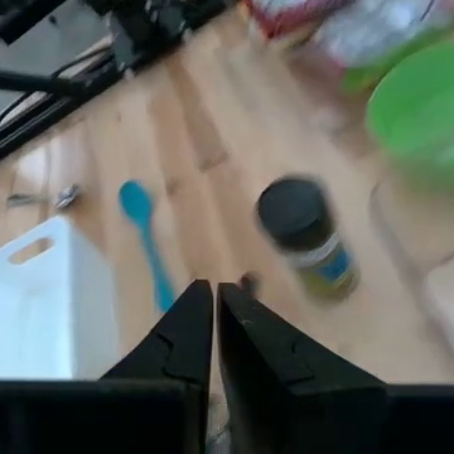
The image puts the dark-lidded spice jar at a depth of 23.8 cm.
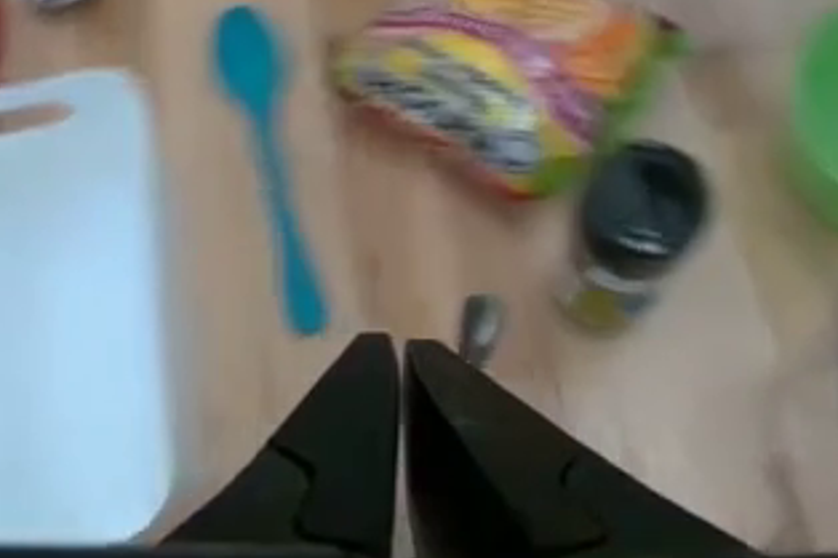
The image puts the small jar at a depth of 29.4 cm.
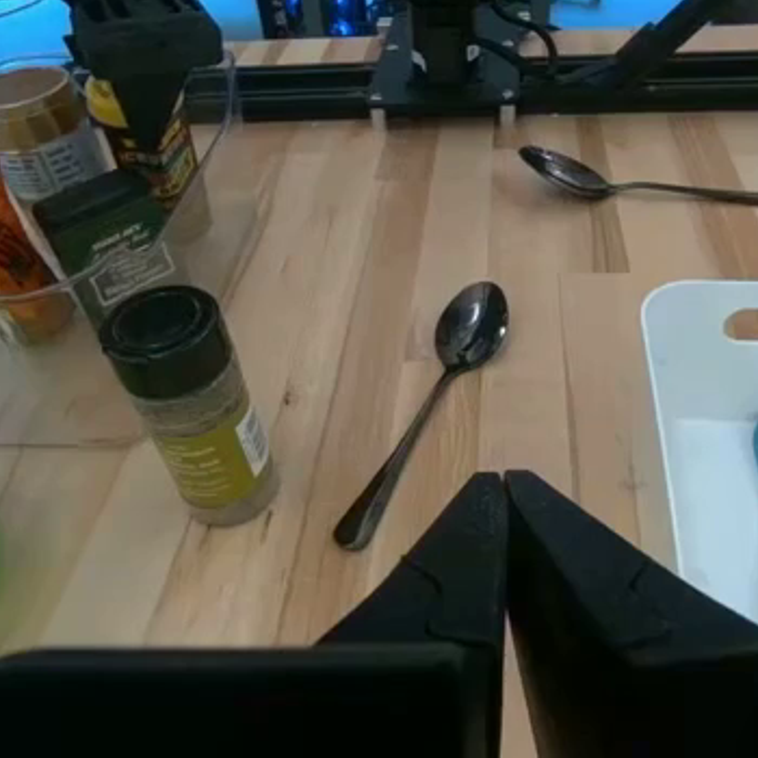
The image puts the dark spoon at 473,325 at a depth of 37.8 cm.
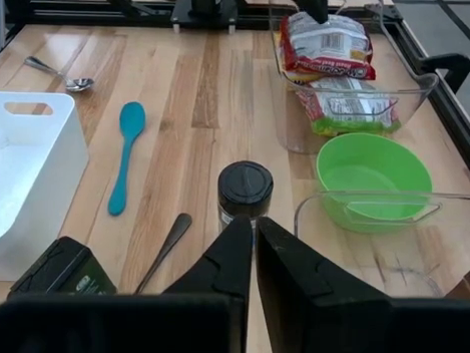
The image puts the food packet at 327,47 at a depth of 44.2 cm.
